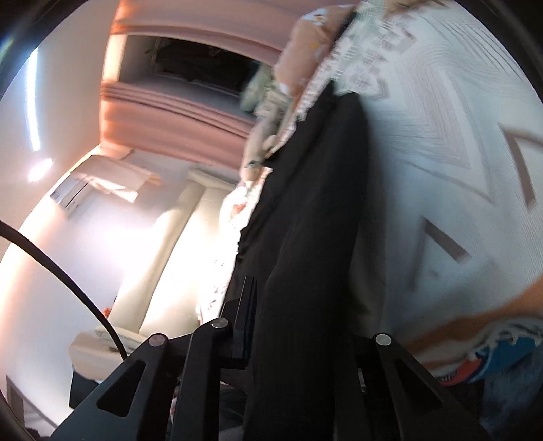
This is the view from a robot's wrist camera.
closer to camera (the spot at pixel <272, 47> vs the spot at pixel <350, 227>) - the spot at pixel <350, 227>
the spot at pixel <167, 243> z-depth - 5.0 ft
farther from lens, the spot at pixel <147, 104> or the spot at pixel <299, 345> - the spot at pixel <147, 104>
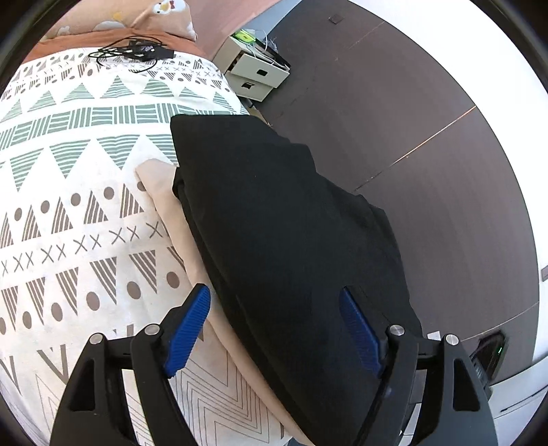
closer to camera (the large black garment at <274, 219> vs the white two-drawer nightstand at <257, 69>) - the large black garment
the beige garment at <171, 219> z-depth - 0.7 ft
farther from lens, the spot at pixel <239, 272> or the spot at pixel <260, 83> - the spot at pixel <260, 83>
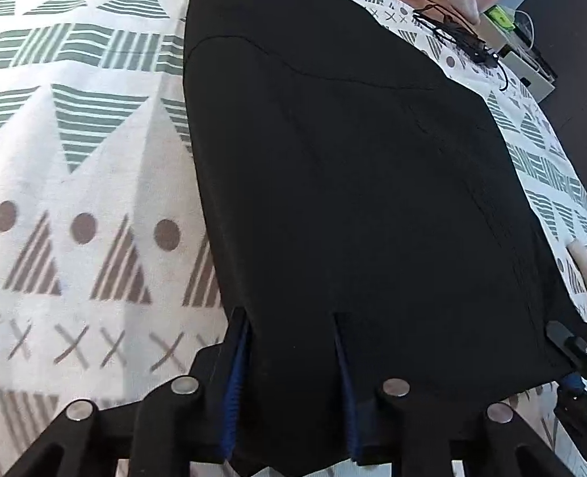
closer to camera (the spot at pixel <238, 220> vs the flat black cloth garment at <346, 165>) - the spot at pixel <238, 220>
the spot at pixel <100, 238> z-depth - 0.5 ft
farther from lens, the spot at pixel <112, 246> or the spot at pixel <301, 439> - the spot at pixel <112, 246>
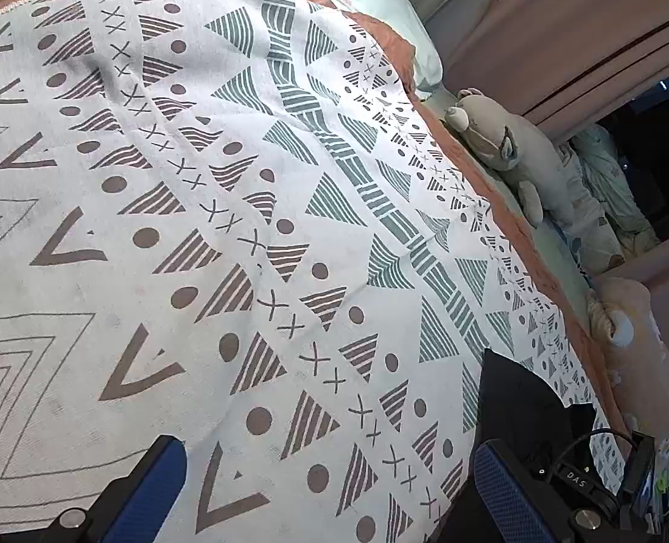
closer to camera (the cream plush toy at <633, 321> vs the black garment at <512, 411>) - the black garment
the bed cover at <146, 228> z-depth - 0.7 ft
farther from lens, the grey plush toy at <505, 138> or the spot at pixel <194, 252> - the grey plush toy at <505, 138>
